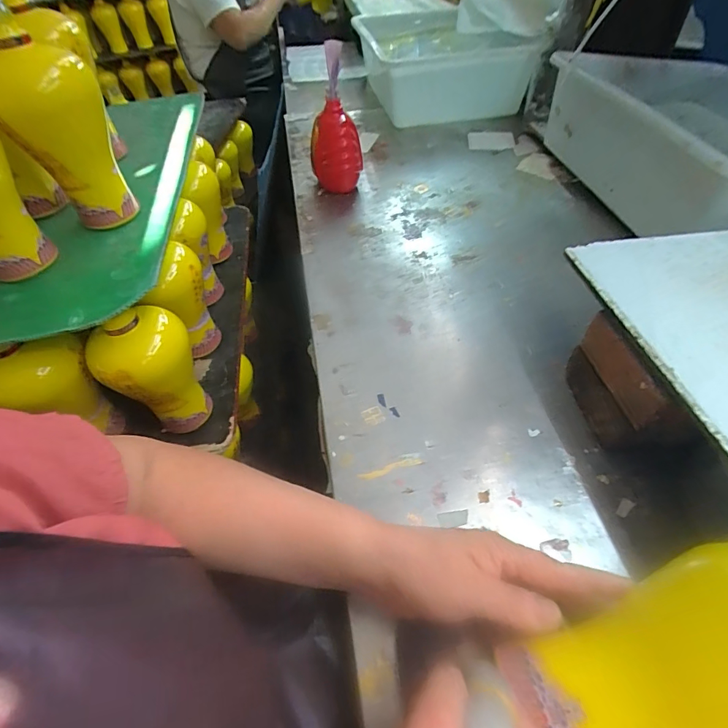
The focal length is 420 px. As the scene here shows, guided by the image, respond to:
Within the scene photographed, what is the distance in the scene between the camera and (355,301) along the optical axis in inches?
24.26

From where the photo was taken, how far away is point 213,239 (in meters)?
0.77

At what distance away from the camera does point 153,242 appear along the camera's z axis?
470 mm

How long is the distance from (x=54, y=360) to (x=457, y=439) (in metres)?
0.44

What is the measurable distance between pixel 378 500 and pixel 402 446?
2.54 inches

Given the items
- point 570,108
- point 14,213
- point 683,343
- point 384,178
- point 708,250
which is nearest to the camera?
point 683,343

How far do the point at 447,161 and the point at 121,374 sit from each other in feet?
2.46

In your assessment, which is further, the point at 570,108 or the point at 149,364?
the point at 570,108

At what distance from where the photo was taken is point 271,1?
3.099 ft

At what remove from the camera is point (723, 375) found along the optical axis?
34.3 centimetres

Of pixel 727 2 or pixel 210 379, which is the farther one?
pixel 727 2

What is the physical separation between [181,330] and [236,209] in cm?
49.2

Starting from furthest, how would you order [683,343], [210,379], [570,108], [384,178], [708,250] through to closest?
[384,178] > [570,108] > [210,379] > [708,250] > [683,343]

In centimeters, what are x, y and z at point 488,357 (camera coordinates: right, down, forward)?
(15.6, -0.8, 52.8)

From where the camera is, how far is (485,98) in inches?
39.50

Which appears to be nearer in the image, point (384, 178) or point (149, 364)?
point (149, 364)

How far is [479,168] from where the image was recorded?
85.3cm

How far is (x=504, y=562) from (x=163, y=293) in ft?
1.59

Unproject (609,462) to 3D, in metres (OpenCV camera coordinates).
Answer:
(0.253, 0.102, 0.433)

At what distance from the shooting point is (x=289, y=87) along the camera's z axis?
3.513 feet

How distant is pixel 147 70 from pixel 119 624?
60.99 inches

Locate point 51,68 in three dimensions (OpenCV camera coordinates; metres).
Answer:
(-0.273, -0.258, 0.366)

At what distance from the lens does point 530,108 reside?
931 mm
